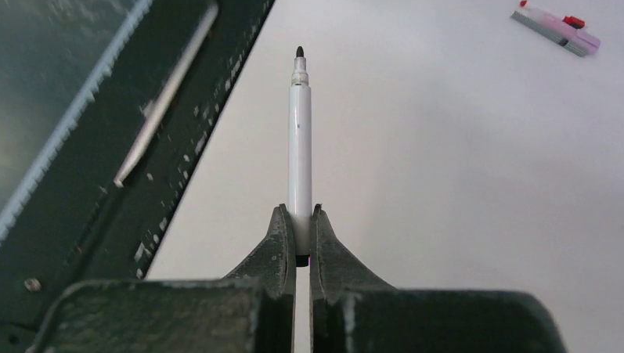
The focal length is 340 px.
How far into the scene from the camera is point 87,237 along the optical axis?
0.295 m

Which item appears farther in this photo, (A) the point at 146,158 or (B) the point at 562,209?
(B) the point at 562,209

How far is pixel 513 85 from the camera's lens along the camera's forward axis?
0.468 metres

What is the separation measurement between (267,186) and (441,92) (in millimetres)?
259

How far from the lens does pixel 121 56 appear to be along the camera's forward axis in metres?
0.348

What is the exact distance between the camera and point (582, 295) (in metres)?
0.398

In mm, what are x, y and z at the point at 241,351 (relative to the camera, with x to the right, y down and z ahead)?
(-7, 16, 31)

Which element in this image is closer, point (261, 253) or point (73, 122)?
point (261, 253)

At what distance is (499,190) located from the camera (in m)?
0.413

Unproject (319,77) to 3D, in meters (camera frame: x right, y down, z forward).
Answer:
(0.008, -0.118, 0.401)

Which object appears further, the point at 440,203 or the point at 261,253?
the point at 440,203

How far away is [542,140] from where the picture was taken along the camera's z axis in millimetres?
451

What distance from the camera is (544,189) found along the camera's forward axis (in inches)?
16.89

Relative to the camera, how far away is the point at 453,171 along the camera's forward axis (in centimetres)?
40.5

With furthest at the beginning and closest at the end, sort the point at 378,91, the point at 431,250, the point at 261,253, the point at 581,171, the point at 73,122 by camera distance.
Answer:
the point at 581,171
the point at 378,91
the point at 431,250
the point at 73,122
the point at 261,253

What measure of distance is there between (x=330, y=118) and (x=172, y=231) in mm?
207

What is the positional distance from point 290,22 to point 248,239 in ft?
0.878

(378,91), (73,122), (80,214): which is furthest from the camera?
(378,91)

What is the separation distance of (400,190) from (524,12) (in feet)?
1.209

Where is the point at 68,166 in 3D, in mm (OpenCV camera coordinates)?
(-226, -9, 307)

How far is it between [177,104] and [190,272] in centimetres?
17.2

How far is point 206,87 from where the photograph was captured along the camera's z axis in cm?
36.4

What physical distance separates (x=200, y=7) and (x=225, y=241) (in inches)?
10.58
